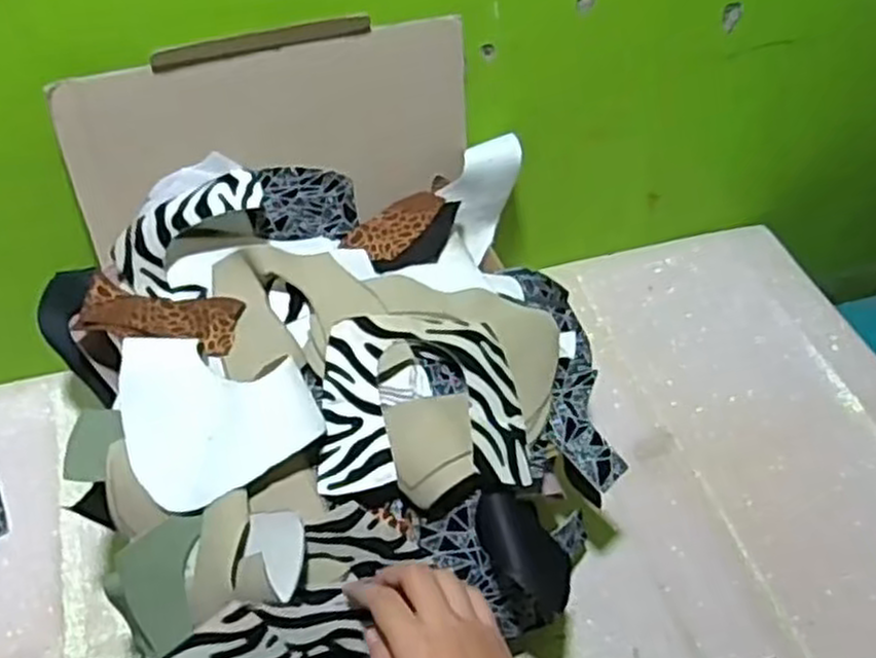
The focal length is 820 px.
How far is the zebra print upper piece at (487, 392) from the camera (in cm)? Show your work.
Endpoints: (321, 410), (522, 410)
Actual span ≈ 13.8 cm
Span in the image = 522 - 321 = 201 px
Depth = focal length × actual span / span in the image = 820 × 13.8 / 201 = 56.3 cm
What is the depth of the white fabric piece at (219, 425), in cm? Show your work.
Endpoints: (121, 425), (325, 425)
Actual span ≈ 13.6 cm
Span in the image = 325 - 121 = 204 px
Depth = focal length × actual span / span in the image = 820 × 13.6 / 204 = 54.7 cm
